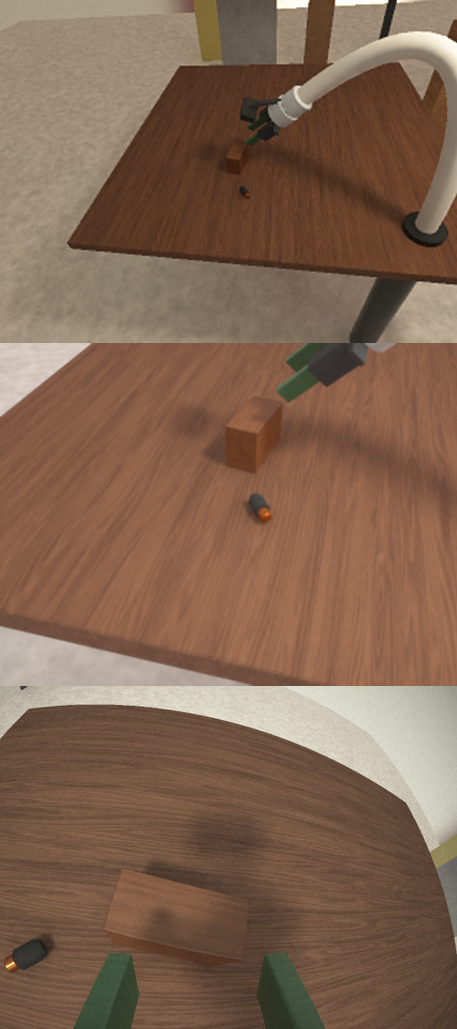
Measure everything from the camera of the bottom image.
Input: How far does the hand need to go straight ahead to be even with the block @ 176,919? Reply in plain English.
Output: Along the tool axis, the block @ 176,919 sits beyond the tool tip by 59 mm.
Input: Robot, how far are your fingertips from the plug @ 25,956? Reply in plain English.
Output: The separation between the fingertips and the plug @ 25,956 measures 149 mm.
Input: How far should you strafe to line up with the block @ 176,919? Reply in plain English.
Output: To be in line with the block @ 176,919, the fingertips should slide 12 mm to the left.
